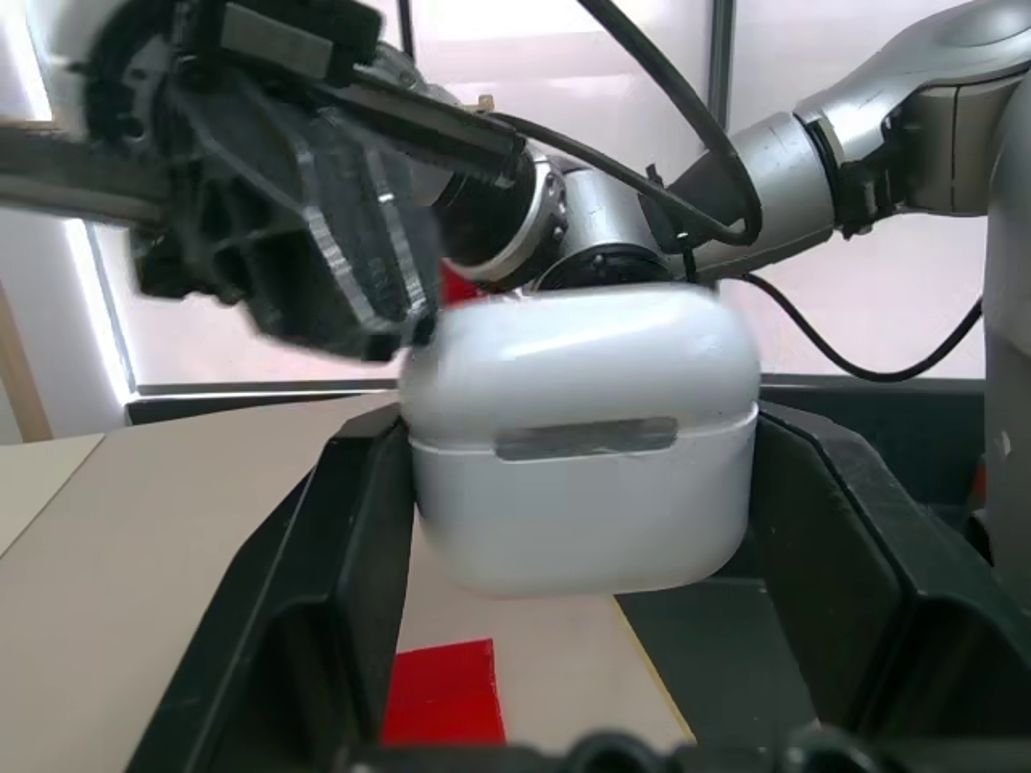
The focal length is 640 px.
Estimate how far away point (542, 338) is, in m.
0.082
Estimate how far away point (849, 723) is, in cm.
6.8
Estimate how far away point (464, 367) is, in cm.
8.1
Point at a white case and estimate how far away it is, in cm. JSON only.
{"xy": [582, 422], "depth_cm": 8.3}
